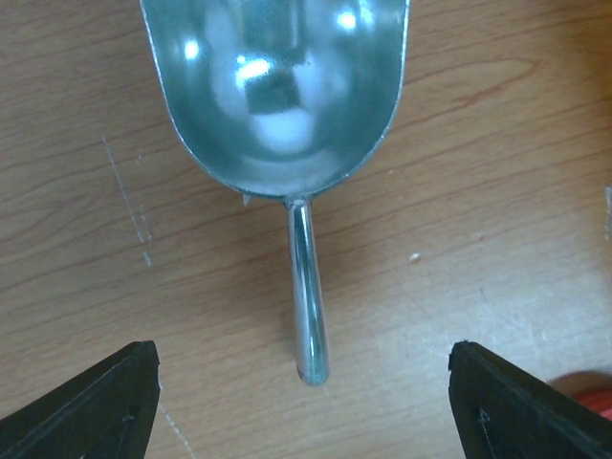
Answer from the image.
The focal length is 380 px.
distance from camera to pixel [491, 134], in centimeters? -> 12.8 centimeters
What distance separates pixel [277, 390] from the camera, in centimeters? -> 13.7 centimeters
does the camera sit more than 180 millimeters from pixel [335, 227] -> no
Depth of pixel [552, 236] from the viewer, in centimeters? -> 13.3 centimeters
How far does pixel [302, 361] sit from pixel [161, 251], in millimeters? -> 61 millimeters
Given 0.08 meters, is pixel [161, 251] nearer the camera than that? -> no
